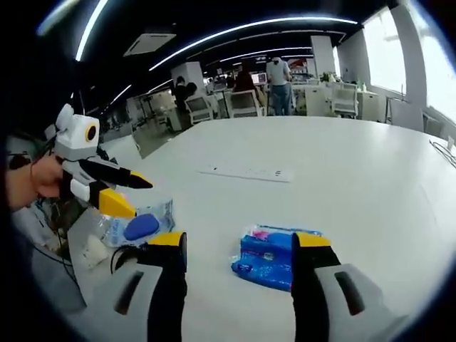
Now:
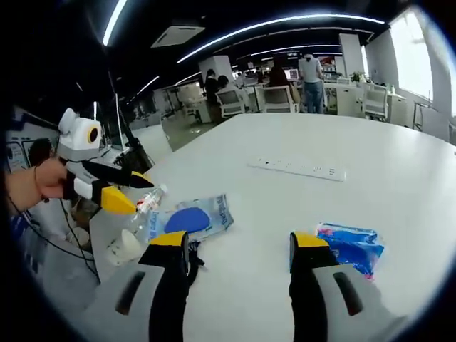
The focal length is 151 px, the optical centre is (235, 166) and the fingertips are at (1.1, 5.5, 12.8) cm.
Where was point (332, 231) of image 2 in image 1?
[267, 234]
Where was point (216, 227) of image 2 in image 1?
[163, 230]
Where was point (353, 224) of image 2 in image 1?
[294, 226]
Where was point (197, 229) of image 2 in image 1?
[148, 233]
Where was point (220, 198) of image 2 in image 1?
[168, 204]
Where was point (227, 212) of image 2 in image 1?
[171, 216]
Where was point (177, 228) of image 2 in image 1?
[134, 232]
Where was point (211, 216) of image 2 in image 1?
[160, 221]
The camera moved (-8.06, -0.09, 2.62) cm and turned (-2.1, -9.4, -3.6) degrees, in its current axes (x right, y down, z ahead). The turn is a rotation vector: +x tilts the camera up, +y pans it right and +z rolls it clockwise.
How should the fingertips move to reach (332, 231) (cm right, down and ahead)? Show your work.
Match in image 1: (267, 234)
Lens distortion: too large to triangulate
Depth ≈ 20.5 cm
Right of the camera ≈ 17.0 cm
Down from the camera ≈ 11.4 cm
From the fingertips = (right, down, depth) − fingertips = (17.0, 11.4, 20.5) − (1.1, 5.5, 12.8) = (15.9, 5.9, 7.7) cm
If I closed now, would that point be between the fingertips? no
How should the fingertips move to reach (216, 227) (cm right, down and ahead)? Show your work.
Match in image 1: (163, 230)
Lens distortion: too large to triangulate
Depth ≈ 28.4 cm
Right of the camera ≈ -3.7 cm
Down from the camera ≈ 12.3 cm
From the fingertips = (right, down, depth) − fingertips = (-3.7, 12.3, 28.4) − (1.1, 5.5, 12.8) = (-4.8, 6.8, 15.6) cm
If I closed now, would that point be between the fingertips? no
